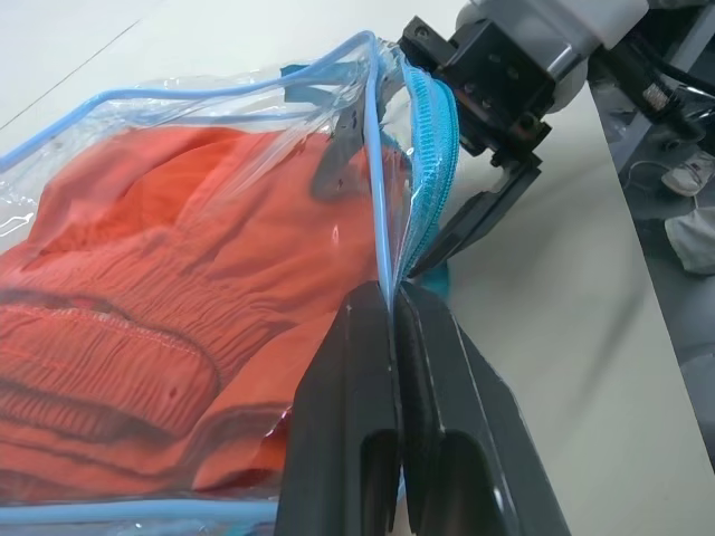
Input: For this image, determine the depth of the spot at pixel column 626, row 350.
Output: 18.5 cm
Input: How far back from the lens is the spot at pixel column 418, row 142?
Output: 10.9 cm
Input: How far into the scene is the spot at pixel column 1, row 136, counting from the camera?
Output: 29.4 cm
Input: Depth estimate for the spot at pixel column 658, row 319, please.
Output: 19.5 cm
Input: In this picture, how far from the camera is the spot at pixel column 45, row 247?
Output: 18.3 cm
